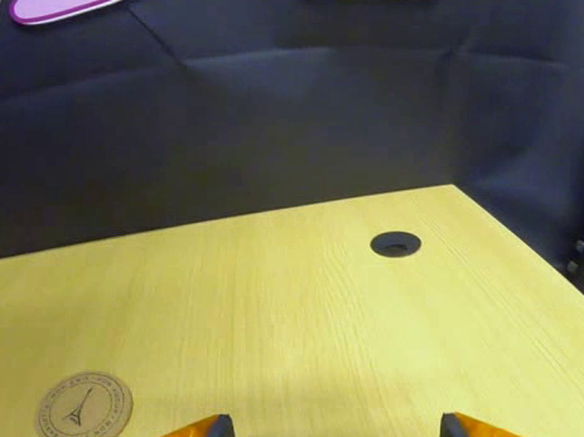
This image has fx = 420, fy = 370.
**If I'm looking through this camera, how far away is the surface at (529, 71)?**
about 42.4 centimeters

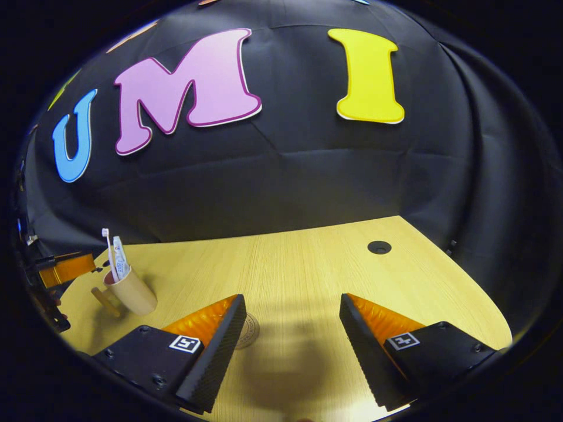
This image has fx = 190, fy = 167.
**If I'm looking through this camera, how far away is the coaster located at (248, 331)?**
about 22.4 centimeters

